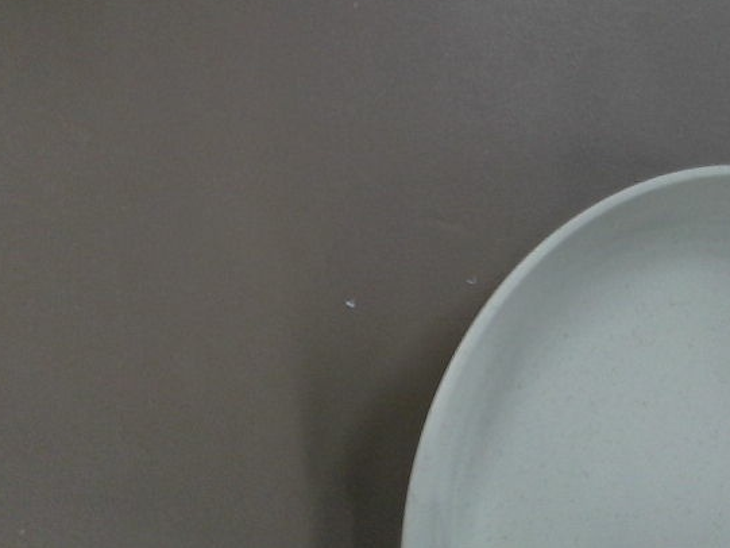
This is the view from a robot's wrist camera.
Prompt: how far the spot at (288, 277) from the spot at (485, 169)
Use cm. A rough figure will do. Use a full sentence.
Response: Measured point to point, the spot at (288, 277) and the spot at (485, 169) are 7 centimetres apart.

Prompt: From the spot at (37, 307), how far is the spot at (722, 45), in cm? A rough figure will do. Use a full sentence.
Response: As the crow flies, the spot at (37, 307) to the spot at (722, 45) is 22 centimetres.

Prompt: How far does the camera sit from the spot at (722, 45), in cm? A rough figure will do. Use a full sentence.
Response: Along the camera's viewing axis, the spot at (722, 45) is 21 centimetres out.

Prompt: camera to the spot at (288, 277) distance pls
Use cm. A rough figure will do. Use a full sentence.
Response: The spot at (288, 277) sits 17 centimetres from the camera.

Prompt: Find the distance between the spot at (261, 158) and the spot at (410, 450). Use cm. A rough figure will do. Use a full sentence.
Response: The Euclidean distance from the spot at (261, 158) to the spot at (410, 450) measures 9 centimetres.

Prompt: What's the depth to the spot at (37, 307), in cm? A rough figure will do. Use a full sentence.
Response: The depth at the spot at (37, 307) is 16 centimetres.

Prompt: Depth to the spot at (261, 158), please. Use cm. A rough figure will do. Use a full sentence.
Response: The distance between the lens and the spot at (261, 158) is 17 centimetres.

